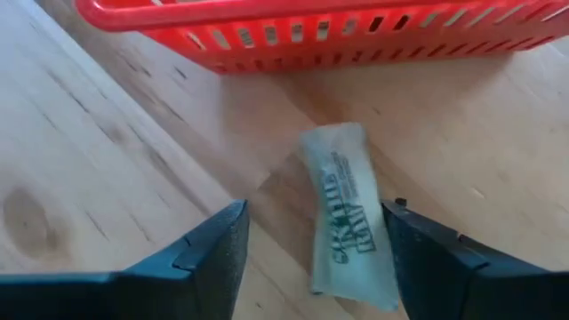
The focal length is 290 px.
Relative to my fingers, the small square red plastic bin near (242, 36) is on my left.
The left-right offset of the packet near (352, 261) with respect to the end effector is 1.1 cm right.
